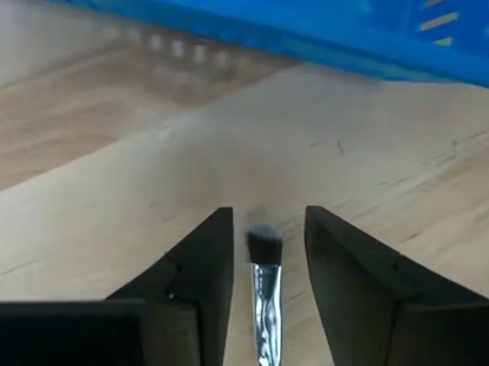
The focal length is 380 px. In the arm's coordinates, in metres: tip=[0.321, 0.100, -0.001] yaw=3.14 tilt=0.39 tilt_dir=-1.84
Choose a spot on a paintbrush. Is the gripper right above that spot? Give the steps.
Paintbrush: at (263, 278)
Going straight down, the gripper lands at: (269, 219)
Offset right in the picture ≈ -0.002 m
Offset up in the picture ≈ -0.018 m
Picture right, in the arm's axes = (cos(yaw), sin(yaw)) = (cos(3.14), sin(3.14)) = (-1.000, 0.002)
Picture up, in the arm's axes = (-sin(yaw), cos(yaw)) = (-0.002, -1.000)
Move = offset right × picture right + offset up × picture up = -0.002 × (-1.000, 0.002) + (-0.018) × (-0.002, -1.000) = (0.002, 0.018) m
Goal = tip + move = (0.321, 0.100) + (0.002, 0.018) = (0.323, 0.118) m
Length of the move = √(0.002² + 0.018²) = 0.018 m
Lined up (within 0.02 m)? 0.018 < 0.02, so yes
